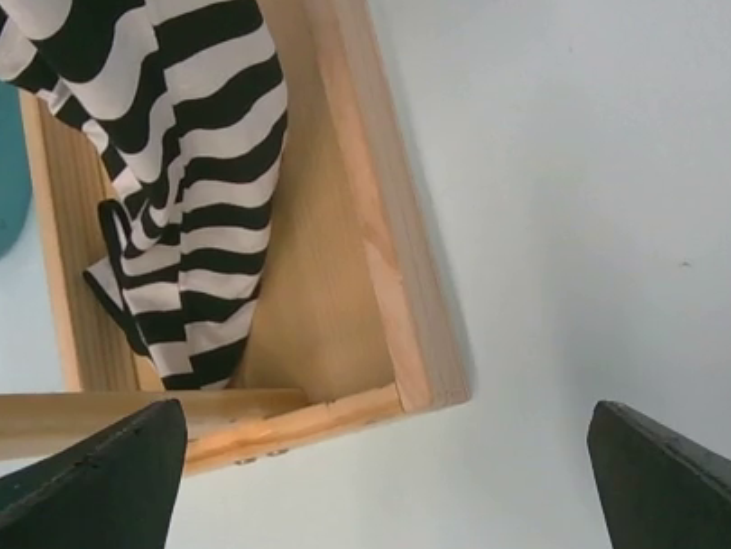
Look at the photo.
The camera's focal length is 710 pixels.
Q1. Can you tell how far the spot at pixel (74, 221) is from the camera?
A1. Looking through the camera, the spot at pixel (74, 221) is about 473 millimeters away.

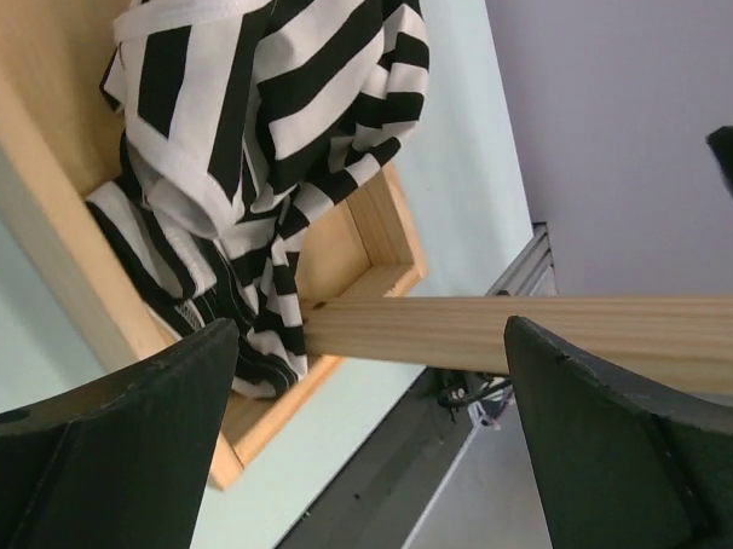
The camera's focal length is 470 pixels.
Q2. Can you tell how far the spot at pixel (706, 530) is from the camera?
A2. Looking through the camera, the spot at pixel (706, 530) is about 62 millimeters away.

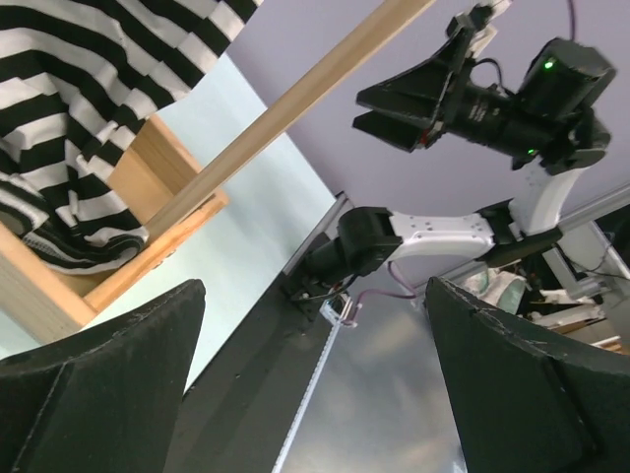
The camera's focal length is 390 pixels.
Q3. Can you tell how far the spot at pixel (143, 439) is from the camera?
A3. Looking through the camera, the spot at pixel (143, 439) is about 97 millimeters away.

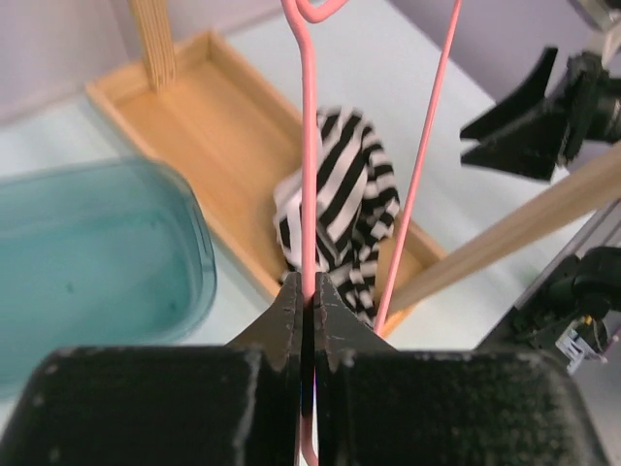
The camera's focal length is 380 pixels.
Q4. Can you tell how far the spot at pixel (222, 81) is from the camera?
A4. Looking through the camera, the spot at pixel (222, 81) is about 668 millimeters away.

